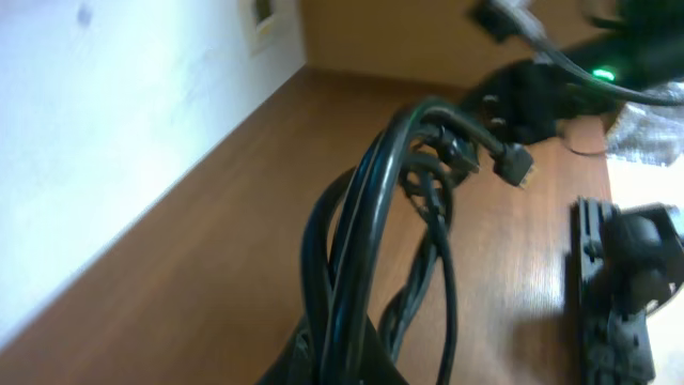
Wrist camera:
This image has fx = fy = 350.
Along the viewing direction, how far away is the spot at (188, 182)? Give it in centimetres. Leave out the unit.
73.1
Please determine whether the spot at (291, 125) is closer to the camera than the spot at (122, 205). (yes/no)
No.
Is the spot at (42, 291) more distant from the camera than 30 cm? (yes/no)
Yes.
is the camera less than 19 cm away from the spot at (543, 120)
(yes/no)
No.
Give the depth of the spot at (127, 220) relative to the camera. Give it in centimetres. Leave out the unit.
64.4
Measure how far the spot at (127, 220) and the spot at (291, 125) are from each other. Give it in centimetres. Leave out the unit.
41.2
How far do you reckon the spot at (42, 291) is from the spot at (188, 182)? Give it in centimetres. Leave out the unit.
30.0
